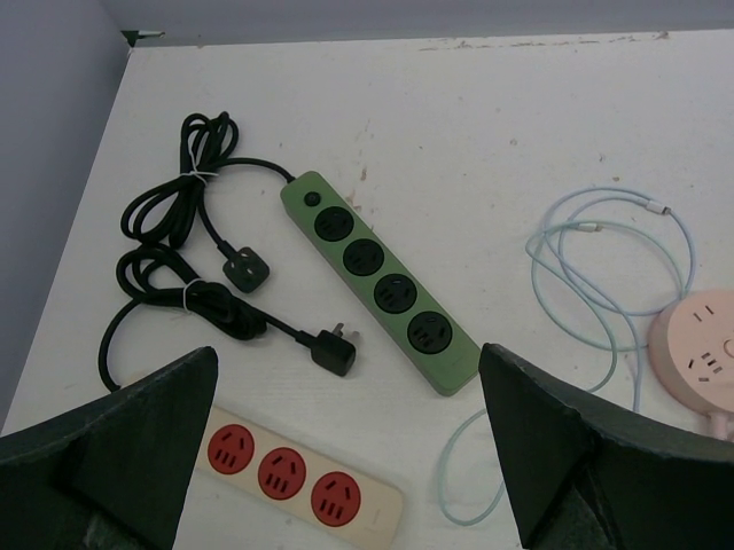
How far is the spot at pixel (272, 248) from me, looking through this camera? Roughly is fine. Say it as you would aloud.
forty-four centimetres

In three-dimensional space, how far apart are the spot at pixel (272, 248) and the spot at pixel (463, 204)? Roughly is fine. Say it as you would aloud.
nineteen centimetres

Is the spot at pixel (685, 152) out past 31 centimetres from the camera? (yes/no)
yes

distance from the spot at pixel (283, 244) to the spot at pixel (507, 123)? Roughly is fine. Say it as you would aloud.
twenty-seven centimetres

is the camera less than 20 centimetres away from the spot at pixel (463, 204)
(yes/no)
no

Along the viewing direction, how far away is the spot at pixel (507, 123)? Roughly is fine. Say it as you would aloud.
forty-eight centimetres

camera distance: the spot at pixel (283, 244) less than the spot at pixel (648, 528)? (yes/no)
no

